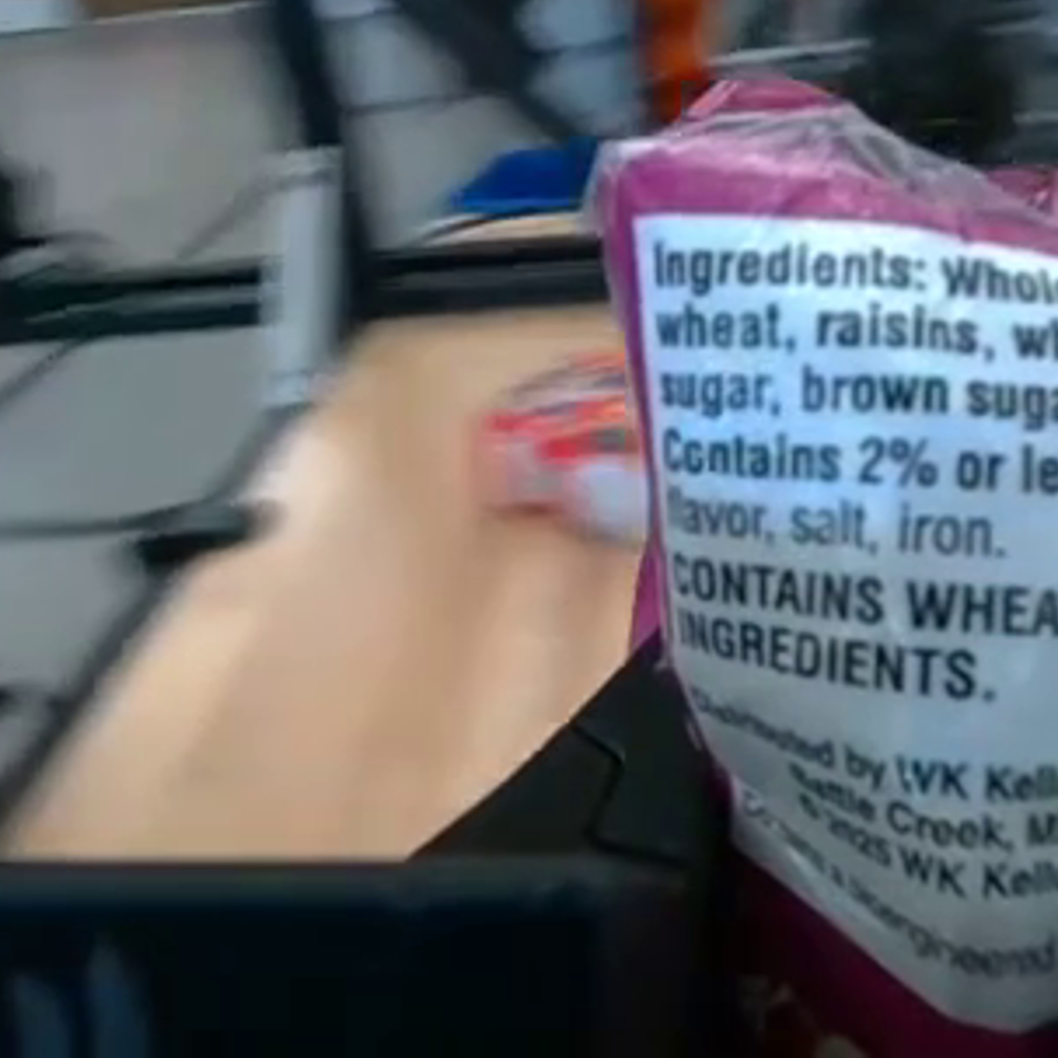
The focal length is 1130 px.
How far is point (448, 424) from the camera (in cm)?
57.3
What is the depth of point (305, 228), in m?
0.635
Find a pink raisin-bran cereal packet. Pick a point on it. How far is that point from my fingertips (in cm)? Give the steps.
Where the fingertips would meet: at (795, 629), depth: about 10.9 cm
Pink raisin-bran cereal packet: at (948, 364), depth: about 5.5 cm
Forward = object depth - fingertip depth = 5.5 - 10.9 = -5.4 cm
Right of the fingertips: about 0.2 cm
Down from the fingertips: about -2.2 cm
Straight-line distance = sqrt(forward^2 + right^2 + down^2) = sqrt((-5.4)^2 + 0.2^2 + (-2.2)^2) = 5.8 cm
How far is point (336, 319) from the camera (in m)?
0.670
